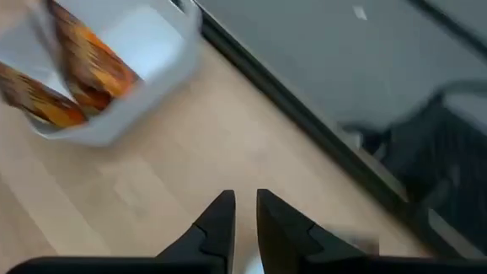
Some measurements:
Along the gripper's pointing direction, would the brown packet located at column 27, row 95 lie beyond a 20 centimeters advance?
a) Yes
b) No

b

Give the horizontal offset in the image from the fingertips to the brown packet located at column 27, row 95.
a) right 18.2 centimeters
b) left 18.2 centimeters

b

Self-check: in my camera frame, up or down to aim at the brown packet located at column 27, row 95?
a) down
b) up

b

